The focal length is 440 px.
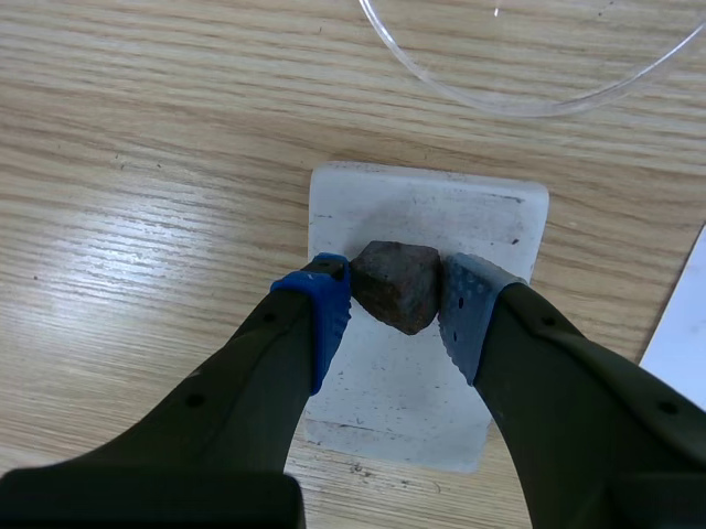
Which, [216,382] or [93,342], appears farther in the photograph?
[93,342]

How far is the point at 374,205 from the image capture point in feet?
0.38

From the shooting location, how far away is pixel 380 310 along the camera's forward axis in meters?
0.14

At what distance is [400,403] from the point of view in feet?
0.47

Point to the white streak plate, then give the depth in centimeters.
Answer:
(419, 231), 11.7 centimeters

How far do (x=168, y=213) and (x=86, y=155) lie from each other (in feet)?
0.10

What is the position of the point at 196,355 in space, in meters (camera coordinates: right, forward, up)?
(-0.061, 0.165, -0.032)

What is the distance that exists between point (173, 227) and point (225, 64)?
0.179 feet

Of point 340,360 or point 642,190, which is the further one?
point 340,360

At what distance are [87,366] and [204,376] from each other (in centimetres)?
12.7

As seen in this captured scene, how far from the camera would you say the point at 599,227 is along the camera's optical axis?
4.77 inches

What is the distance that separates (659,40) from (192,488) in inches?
5.12

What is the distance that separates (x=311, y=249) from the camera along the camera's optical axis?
0.408ft

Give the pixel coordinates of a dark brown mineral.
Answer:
(396,284)

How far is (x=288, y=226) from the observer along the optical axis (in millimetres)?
136

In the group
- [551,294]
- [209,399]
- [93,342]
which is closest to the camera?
[209,399]

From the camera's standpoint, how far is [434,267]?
129mm

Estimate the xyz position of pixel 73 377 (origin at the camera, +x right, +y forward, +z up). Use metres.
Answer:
(-0.119, 0.181, -0.044)

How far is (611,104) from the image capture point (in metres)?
0.11
